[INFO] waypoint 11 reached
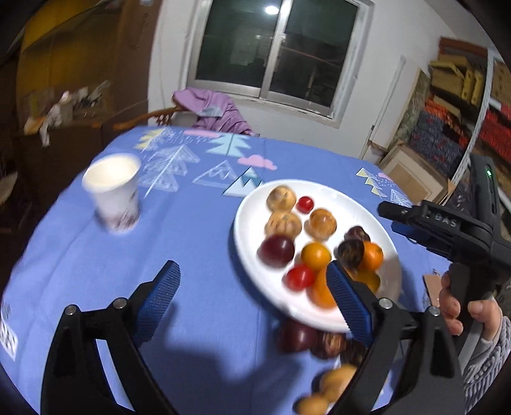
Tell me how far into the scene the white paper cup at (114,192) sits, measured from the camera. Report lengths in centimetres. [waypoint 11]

Roughly 17.1cm.

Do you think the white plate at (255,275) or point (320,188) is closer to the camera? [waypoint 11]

The white plate at (255,275).

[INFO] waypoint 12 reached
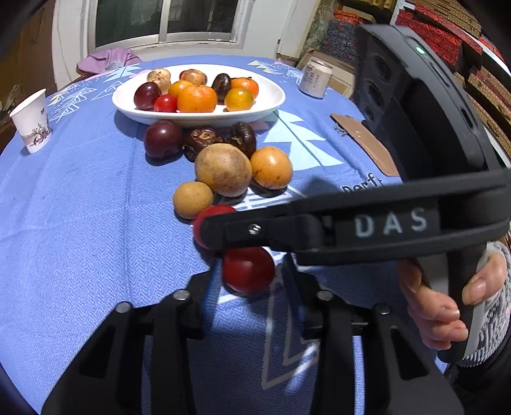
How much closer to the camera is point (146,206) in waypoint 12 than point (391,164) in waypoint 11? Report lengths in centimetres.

109.0cm.

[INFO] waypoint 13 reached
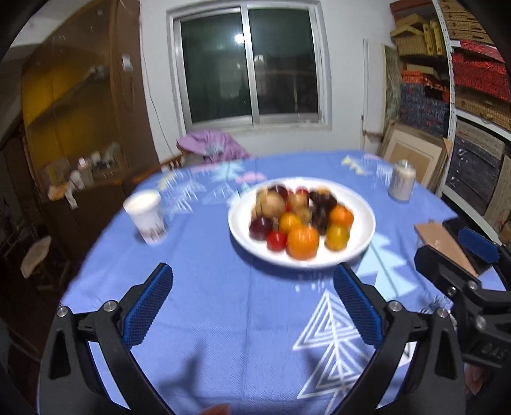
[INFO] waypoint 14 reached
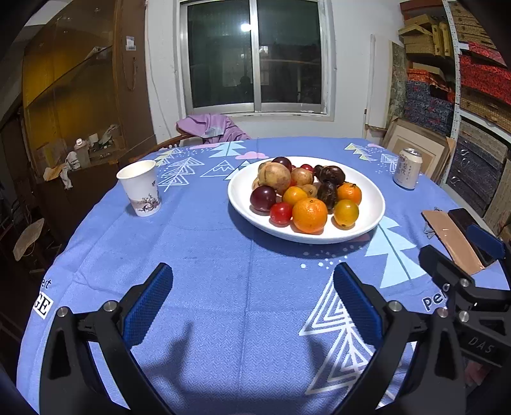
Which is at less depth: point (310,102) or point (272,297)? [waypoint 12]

Point (272,297).

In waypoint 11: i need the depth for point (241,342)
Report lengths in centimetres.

Roughly 15.9cm.

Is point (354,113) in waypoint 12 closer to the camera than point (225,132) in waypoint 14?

Yes.

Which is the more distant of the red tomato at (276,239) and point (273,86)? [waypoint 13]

Point (273,86).

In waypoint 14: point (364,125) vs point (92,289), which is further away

Point (364,125).

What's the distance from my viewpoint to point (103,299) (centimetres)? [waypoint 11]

Roughly 14.7cm.

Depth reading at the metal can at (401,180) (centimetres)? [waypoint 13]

Roughly 36.0cm.

